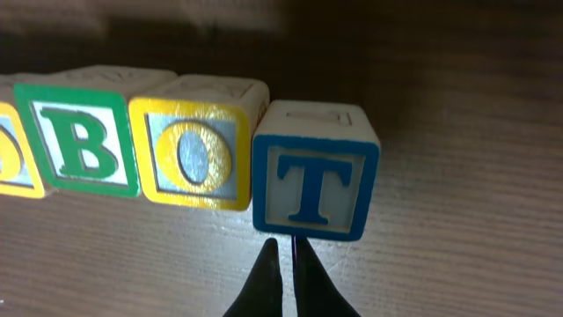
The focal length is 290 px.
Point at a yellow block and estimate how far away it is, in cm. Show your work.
Pixel: (157, 155)
Edge pixels: (135, 150), (248, 157)
Size in the image = √((248 − 135)² + (157 − 150)²) = 113 px
Physical size ≈ 2.9 cm
Distance = focal length × physical size ÷ size in the image = 290 × 2.9 ÷ 113 = 7.4 cm
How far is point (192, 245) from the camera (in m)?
0.126
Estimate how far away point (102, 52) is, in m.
0.094
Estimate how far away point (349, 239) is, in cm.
7.5
